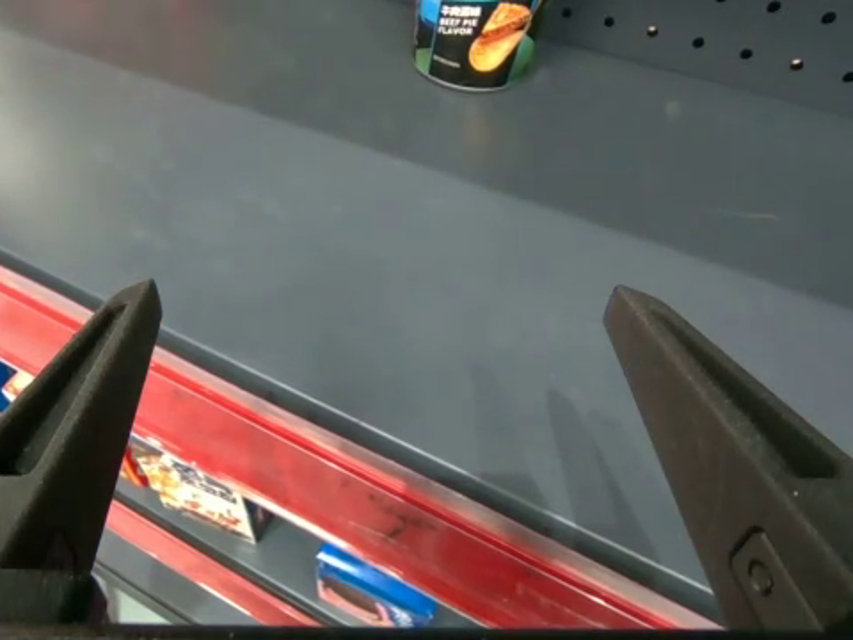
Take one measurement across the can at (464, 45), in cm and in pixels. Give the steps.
Physical size ≈ 6.6 cm
Opposite edges: (414, 45), (534, 45)
Size in the image = 534 - 414 = 120 px
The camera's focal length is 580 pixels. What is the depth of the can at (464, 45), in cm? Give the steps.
Distance = focal length * physical size / size in the image = 580 * 6.6 / 120 = 31.9 cm
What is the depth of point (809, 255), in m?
0.270
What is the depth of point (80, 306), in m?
0.233
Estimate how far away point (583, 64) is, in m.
0.350
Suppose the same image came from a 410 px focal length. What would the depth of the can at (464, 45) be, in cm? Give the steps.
Distance = focal length * physical size / size in the image = 410 * 6.6 / 120 = 22.6 cm
